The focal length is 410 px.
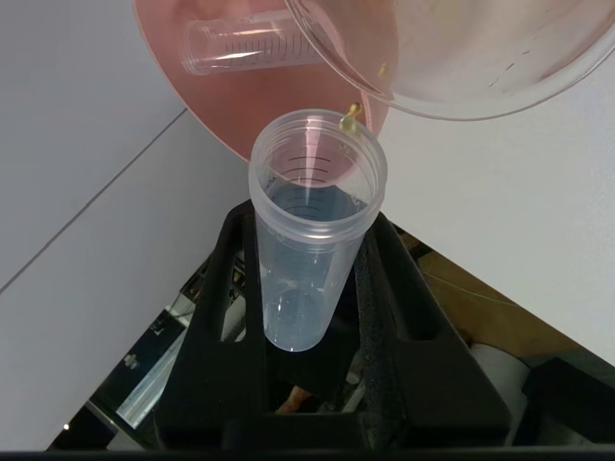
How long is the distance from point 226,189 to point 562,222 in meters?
0.470

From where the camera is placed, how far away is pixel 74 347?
49.7 centimetres

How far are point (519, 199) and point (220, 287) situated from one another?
9.46 inches

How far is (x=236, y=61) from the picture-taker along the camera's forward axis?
0.771 feet

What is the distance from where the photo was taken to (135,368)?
9.924ft

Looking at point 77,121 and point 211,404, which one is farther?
point 77,121

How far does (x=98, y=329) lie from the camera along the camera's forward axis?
0.524 meters

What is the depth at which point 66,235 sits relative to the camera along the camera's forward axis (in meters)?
0.367

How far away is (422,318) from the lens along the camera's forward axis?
0.286 ft

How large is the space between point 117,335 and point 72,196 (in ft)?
1.041

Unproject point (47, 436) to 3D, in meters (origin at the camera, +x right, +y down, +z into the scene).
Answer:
(-0.380, 0.301, 0.568)

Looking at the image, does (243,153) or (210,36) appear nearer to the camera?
(210,36)

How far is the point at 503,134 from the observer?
9.52 inches

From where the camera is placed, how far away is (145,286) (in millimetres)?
581

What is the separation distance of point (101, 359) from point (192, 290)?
80.60 inches

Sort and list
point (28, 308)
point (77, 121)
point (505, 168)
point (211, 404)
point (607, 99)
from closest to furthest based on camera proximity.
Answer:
point (211, 404)
point (607, 99)
point (505, 168)
point (77, 121)
point (28, 308)

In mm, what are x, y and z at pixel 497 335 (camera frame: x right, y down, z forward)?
(912, 506, 2080)
